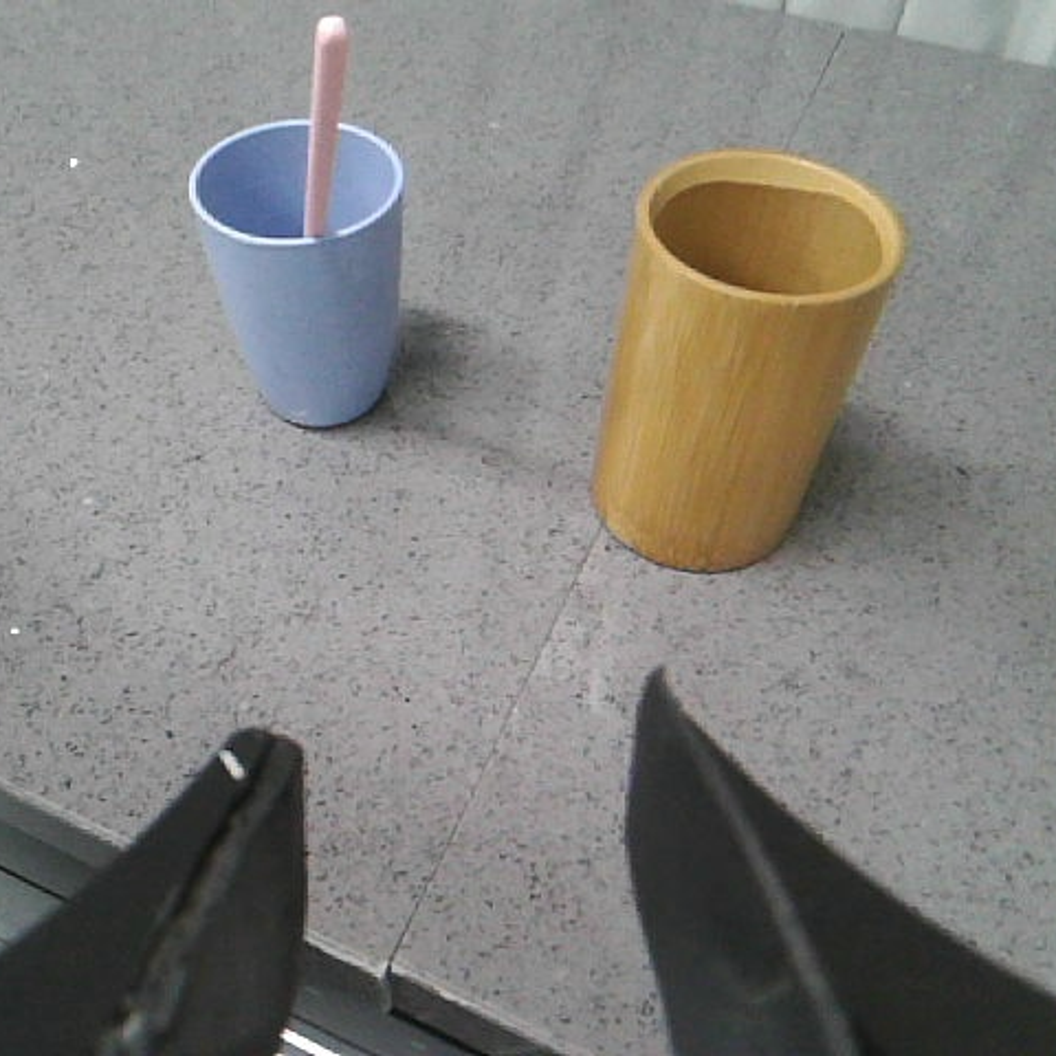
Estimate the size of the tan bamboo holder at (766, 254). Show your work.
Actual span ≈ 14.7 cm
Opposite edges: (637, 548), (800, 158)
Span in pixels = √((800 - 637)² + (548 - 158)²) = 423 px
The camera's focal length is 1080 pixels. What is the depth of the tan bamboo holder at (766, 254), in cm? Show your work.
Distance = focal length × actual span / span in pixels = 1080 × 14.7 / 423 = 37.5 cm
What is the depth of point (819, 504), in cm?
43.5
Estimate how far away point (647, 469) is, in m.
0.39
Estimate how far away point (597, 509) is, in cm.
43.1
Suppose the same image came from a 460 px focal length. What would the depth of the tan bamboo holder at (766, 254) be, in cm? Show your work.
Distance = focal length × actual span / span in pixels = 460 × 14.7 / 423 = 16.0 cm
